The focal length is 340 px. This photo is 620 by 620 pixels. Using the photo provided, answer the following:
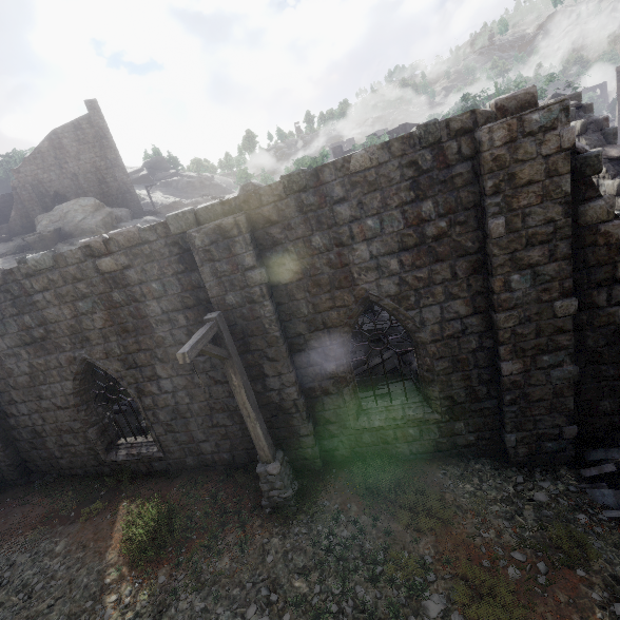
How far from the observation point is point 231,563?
686 cm

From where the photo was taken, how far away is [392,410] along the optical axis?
8230 millimetres

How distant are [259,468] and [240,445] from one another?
1.76m

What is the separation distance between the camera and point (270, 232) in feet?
22.4

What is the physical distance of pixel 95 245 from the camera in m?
7.51

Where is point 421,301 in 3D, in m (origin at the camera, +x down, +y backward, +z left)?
(-0.19, -6.91, -2.26)

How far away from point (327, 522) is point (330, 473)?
1.30 metres

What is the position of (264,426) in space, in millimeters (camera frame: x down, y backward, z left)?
(2546, -7420, 1012)

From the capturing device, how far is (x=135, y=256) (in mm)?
7449

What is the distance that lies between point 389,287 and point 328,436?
4162mm

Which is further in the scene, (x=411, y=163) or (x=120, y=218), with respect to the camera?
(x=120, y=218)

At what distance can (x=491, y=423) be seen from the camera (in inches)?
304

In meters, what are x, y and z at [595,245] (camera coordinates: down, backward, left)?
(-1.17, -6.13, -5.11)

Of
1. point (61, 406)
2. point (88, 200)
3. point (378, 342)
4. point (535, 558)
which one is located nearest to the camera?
point (535, 558)

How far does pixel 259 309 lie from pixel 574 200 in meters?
6.08

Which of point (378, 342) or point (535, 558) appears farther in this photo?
point (378, 342)

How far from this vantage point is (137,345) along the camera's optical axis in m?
8.35

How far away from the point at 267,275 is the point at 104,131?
136 ft

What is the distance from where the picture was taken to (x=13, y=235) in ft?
114

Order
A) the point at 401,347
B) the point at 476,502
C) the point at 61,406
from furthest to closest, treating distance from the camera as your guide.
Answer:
the point at 401,347 → the point at 61,406 → the point at 476,502

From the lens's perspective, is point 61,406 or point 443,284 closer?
point 443,284

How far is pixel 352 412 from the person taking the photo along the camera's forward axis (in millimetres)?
8244

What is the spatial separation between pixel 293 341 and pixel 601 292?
6065mm
